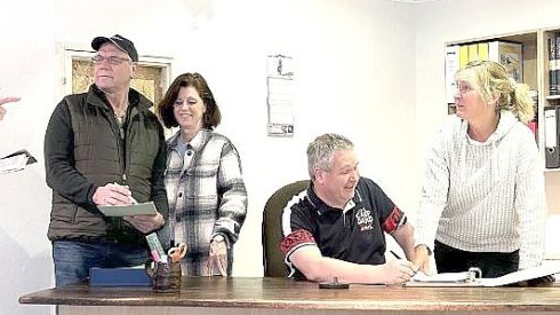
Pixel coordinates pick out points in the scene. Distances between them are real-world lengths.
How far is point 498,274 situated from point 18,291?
232cm

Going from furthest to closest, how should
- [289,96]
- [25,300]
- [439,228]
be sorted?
[289,96] > [439,228] > [25,300]

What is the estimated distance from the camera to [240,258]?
5.73m

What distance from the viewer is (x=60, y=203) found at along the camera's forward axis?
4.30 metres

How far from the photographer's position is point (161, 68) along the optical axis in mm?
5482

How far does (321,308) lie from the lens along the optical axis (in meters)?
3.22

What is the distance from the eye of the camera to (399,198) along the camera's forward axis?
21.3 feet

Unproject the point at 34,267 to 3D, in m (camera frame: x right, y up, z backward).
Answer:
(-1.17, -0.53, -4.98)

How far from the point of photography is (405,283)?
3.56 m

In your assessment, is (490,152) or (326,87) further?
(326,87)

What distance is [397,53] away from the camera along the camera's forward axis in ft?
21.4

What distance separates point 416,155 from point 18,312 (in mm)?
2767

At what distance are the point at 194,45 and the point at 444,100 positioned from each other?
66.6 inches

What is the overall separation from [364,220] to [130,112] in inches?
45.8

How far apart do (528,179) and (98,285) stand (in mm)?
1619

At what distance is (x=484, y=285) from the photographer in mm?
3490

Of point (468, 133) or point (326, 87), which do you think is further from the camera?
point (326, 87)

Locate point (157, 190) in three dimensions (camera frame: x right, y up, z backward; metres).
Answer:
(-0.52, -0.14, -4.44)

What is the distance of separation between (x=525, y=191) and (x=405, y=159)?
2.69m

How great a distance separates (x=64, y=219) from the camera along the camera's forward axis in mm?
4250

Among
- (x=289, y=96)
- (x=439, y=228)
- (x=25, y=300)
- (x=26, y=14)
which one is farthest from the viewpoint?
(x=289, y=96)

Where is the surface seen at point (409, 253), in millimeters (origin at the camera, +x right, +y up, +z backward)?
(503, -372, -3977)

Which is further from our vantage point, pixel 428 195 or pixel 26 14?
pixel 26 14
